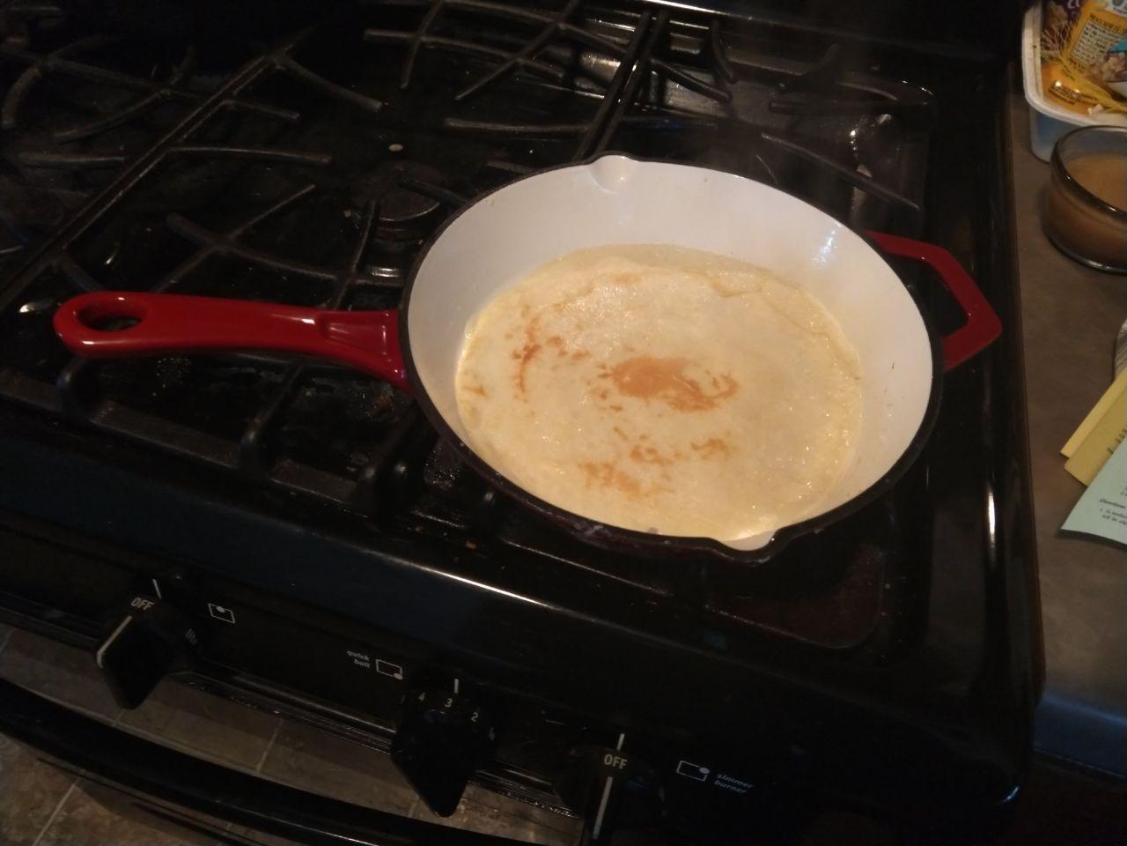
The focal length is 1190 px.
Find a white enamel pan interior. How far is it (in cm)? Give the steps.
Position in the image: (688, 224)
Endpoints: (444, 233), (926, 331)
Size in the image = √((926 − 444)² + (331 − 233)²) = 492 px
Physical size ≈ 27.4 cm
Distance = focal length × physical size ÷ size in the image = 1190 × 27.4 ÷ 492 = 66.3 cm
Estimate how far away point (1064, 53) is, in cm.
76.1
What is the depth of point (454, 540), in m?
0.548
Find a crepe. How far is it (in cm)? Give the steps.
Position in the image: (662, 390)
Endpoints: (459, 363), (858, 421)
Size in the image = √((858 − 459)² + (421 − 363)²) = 403 px
Physical size ≈ 21.2 cm
Distance = focal length × physical size ÷ size in the image = 1190 × 21.2 ÷ 403 = 62.6 cm
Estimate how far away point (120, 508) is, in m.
0.549
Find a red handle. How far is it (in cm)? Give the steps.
Position in the image: (230, 329)
Endpoints: (57, 315), (395, 342)
Size in the image = √((395 − 57)² + (342 − 315)²) = 339 px
Physical size ≈ 15.6 cm
Distance = focal length × physical size ÷ size in the image = 1190 × 15.6 ÷ 339 = 54.8 cm
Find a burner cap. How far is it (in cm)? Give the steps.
Position in the image: (398, 193)
Endpoints: (352, 192), (441, 186)
Size in the image = √((441 − 352)² + (192 − 186)²) = 89 px
Physical size ≈ 5.2 cm
Distance = focal length × physical size ÷ size in the image = 1190 × 5.2 ÷ 89 = 69.5 cm
